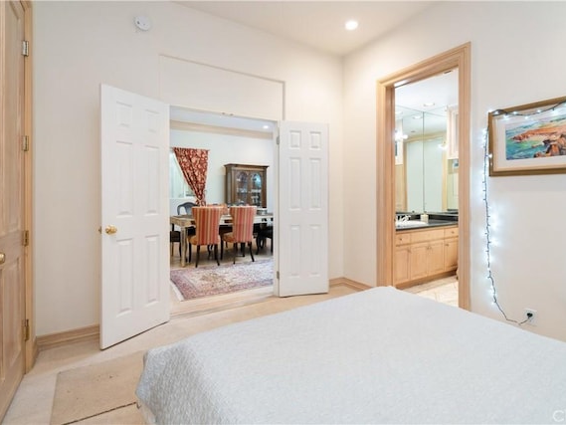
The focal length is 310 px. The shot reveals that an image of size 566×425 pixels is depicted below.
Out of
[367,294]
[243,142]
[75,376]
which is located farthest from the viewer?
[243,142]

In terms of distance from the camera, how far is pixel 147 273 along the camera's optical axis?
2.72 metres

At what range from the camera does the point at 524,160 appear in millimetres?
2249

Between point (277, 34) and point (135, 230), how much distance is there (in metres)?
2.61

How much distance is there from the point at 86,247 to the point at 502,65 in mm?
3671

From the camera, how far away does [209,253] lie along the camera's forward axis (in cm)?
552

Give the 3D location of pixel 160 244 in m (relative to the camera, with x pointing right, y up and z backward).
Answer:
(-1.10, -0.29, -2.82)

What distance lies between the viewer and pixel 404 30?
10.5ft

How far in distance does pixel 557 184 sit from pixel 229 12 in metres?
3.20

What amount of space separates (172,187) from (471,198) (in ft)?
20.9

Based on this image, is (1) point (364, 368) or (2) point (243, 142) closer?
(1) point (364, 368)

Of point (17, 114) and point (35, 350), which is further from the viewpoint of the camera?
point (35, 350)

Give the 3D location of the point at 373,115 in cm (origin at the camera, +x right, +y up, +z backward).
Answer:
(105, 112, -355)

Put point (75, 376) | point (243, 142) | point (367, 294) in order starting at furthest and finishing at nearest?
1. point (243, 142)
2. point (75, 376)
3. point (367, 294)

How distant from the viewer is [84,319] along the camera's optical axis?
2.61 m

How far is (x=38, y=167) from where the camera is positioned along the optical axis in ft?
7.94

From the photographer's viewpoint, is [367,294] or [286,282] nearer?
[367,294]

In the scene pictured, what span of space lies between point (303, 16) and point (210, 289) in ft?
10.5

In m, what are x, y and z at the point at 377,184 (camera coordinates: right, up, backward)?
(1.09, 0.32, -3.52)

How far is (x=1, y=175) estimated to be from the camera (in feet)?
5.42

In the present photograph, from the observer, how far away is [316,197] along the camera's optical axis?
3.71 meters

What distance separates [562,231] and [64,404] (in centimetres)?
331

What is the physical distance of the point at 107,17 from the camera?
8.74ft
